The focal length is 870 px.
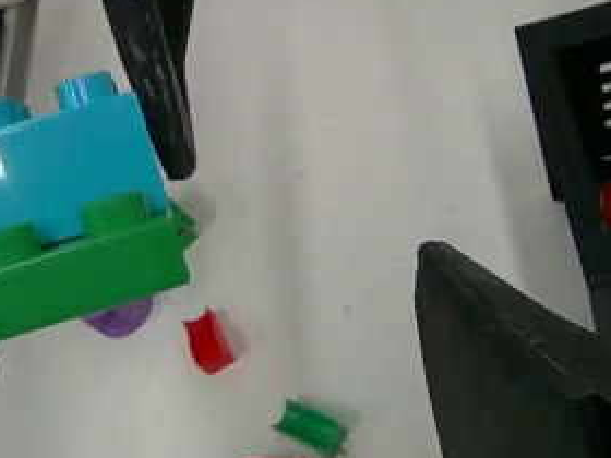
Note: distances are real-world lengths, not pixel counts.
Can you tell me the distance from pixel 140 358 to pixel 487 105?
23.1 cm

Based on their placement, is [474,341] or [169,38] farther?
[169,38]

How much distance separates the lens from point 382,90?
1.630 feet

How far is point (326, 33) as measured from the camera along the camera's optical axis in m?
0.53

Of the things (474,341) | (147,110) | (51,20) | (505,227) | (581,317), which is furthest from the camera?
(51,20)

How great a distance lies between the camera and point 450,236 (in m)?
0.44

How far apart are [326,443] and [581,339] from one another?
0.31 metres

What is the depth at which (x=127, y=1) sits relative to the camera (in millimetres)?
146

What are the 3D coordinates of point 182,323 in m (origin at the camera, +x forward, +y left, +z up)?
(0.462, 0.066, -0.050)

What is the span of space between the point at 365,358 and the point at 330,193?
0.318 feet

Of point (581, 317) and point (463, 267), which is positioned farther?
point (581, 317)

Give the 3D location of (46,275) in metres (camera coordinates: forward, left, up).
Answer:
(0.118, 0.036, -0.006)

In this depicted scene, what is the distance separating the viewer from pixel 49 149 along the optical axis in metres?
0.13

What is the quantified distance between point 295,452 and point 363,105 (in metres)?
0.20

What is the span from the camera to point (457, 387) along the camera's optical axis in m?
0.13

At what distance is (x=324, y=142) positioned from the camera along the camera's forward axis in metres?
0.49

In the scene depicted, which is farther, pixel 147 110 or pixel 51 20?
pixel 51 20

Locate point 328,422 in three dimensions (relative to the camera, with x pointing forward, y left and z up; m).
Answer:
(0.405, -0.010, -0.087)

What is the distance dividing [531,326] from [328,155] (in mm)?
386

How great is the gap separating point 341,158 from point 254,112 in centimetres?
7.0

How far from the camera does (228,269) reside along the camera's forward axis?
47.5cm

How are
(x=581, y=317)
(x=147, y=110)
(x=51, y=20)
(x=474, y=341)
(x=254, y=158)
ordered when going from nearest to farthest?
1. (x=474, y=341)
2. (x=147, y=110)
3. (x=581, y=317)
4. (x=254, y=158)
5. (x=51, y=20)

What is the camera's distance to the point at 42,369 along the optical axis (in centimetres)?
48.5
